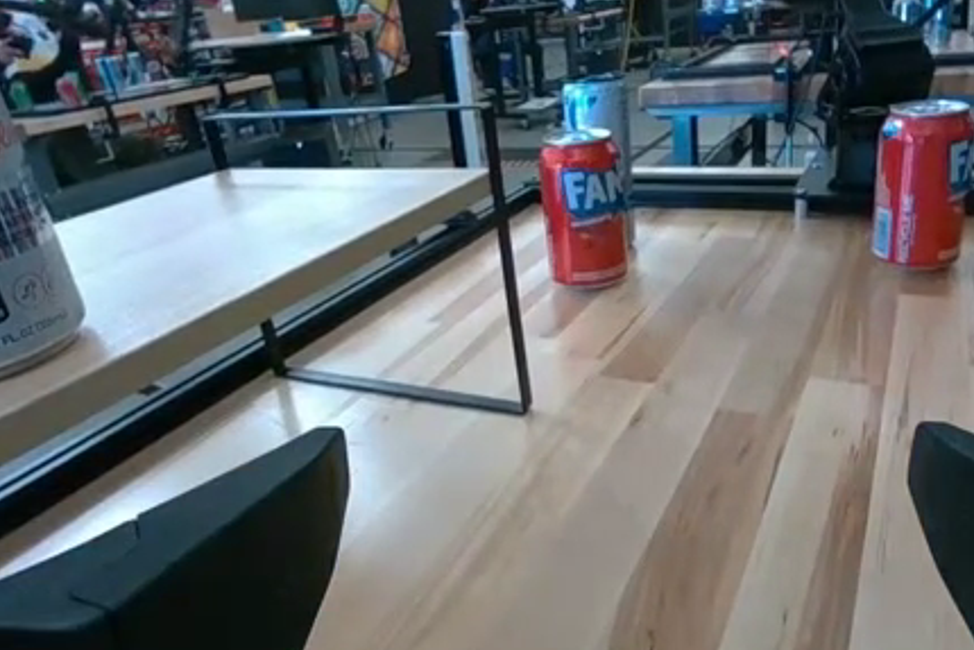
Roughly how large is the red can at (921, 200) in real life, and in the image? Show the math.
Real span ~ 12.5 cm
Edge pixels: (917, 268), (929, 101)
Span in the image = sqrt((929 - 917)**2 + (268 - 101)**2) = 167 px
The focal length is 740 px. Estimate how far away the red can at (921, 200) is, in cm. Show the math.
Distance from the camera = focal length * real span / span in the image = 740 * 12.5 / 167 = 55.4 cm
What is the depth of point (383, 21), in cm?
458.2
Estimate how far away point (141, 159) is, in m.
3.512
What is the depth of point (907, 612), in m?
0.279
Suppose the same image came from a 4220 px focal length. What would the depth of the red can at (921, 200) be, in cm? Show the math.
Distance from the camera = focal length * real span / span in the image = 4220 * 12.5 / 167 = 315.9 cm
